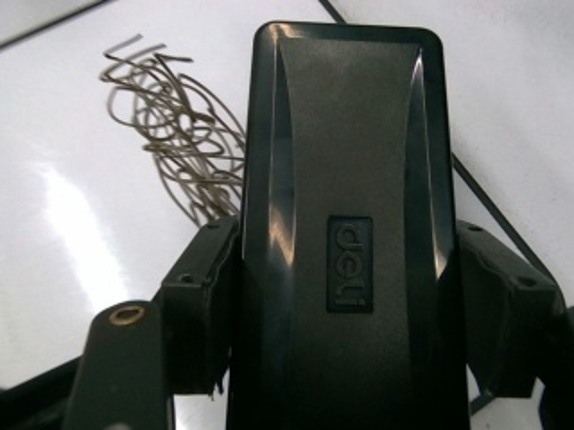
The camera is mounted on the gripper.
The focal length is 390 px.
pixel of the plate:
Not in frame
